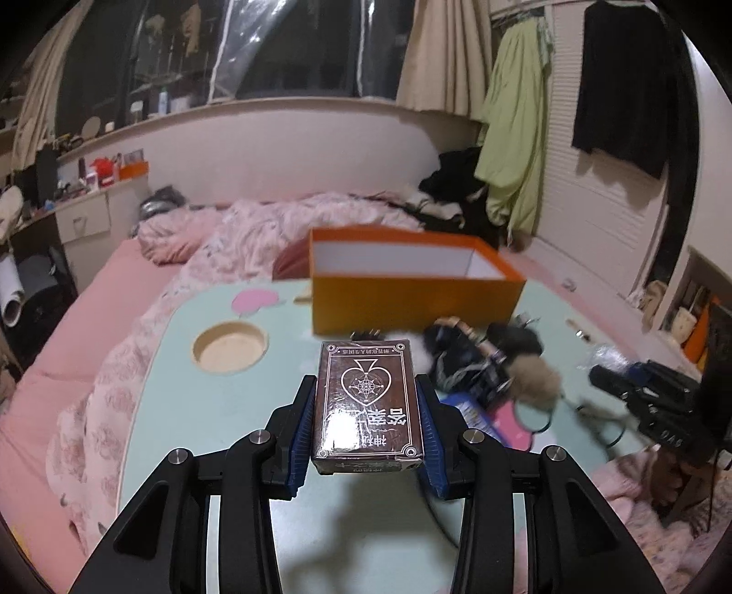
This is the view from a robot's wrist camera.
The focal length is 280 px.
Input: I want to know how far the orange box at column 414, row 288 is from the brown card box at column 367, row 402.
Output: It's about 17.6 centimeters.
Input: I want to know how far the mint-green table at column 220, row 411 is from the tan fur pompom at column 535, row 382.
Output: It's about 25.9 centimeters.
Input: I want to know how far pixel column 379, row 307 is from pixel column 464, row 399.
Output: It's about 11.9 centimeters.
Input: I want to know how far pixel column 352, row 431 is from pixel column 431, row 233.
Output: It's about 32.8 centimeters.
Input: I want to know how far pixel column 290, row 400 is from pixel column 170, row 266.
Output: It's about 83.0 centimeters.
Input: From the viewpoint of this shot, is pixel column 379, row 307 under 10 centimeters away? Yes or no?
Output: no
